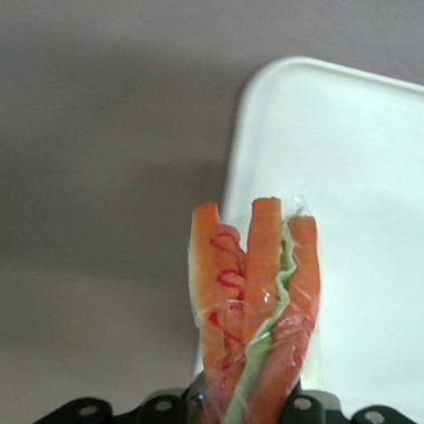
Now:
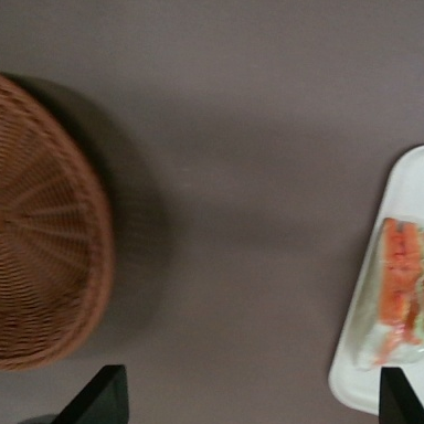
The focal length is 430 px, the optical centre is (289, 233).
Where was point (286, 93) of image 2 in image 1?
out of view
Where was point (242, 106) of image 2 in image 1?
[17, 2]
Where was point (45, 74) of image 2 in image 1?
out of view
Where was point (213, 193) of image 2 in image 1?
[0, 140]
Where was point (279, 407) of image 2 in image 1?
hidden
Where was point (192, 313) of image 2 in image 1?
[5, 308]
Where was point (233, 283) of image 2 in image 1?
[54, 265]
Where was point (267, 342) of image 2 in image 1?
[114, 338]
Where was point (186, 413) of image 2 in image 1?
out of view
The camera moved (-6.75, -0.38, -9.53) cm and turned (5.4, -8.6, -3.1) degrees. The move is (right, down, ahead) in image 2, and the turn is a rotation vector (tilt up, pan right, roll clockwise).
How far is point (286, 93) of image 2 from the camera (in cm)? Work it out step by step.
Match in image 1: out of view, so can't triangulate
Depth ≈ 35.7 cm
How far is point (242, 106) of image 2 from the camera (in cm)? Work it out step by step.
Match in image 1: (17, 2)
Lens distortion: small
Without the rotation = (17, 2) rotated by (-5.4, 8.6, 3.1) degrees = (119, 55)
Parallax in x = 119 − 242 = -123 px
Pixels from centre = 119 − 289 = -170 px
Depth = (focal length × move right − pixels from centre × move ahead) / parallax = (430 × (-6.75) − (-170) × (-9.53)) / (-123) = (-2902.5 − 1620.1) / (-123) = -4522.6 / (-123) = 36.8 cm
